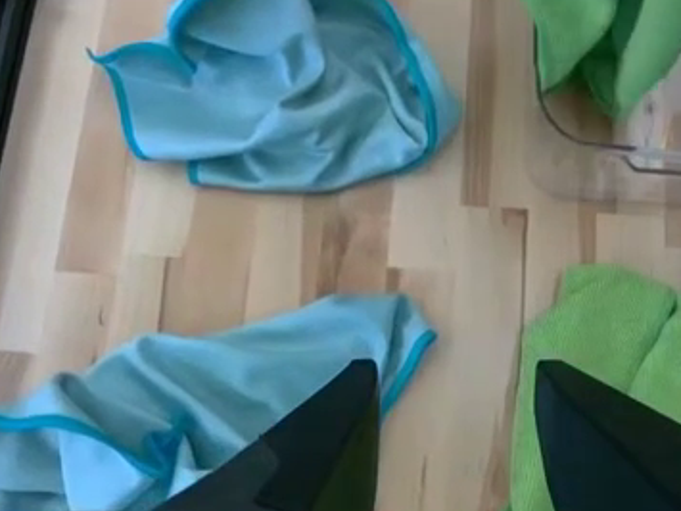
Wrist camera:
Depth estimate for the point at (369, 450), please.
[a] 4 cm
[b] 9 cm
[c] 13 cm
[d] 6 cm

b

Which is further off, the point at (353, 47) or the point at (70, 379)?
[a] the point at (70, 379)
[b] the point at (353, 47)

b

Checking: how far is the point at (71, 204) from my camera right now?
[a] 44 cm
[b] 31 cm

a

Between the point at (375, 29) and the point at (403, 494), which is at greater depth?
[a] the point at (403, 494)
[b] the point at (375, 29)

b

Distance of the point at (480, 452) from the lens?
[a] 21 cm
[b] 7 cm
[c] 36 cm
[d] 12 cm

c

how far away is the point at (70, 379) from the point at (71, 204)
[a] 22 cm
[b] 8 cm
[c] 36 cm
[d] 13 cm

d

